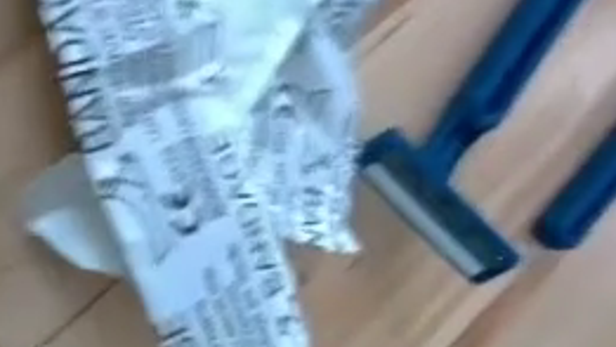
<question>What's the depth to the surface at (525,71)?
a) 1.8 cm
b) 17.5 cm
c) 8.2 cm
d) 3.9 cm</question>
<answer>b</answer>
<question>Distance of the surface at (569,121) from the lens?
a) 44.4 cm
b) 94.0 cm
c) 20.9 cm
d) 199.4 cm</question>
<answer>c</answer>
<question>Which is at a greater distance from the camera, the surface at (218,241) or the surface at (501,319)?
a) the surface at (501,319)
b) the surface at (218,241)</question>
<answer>a</answer>
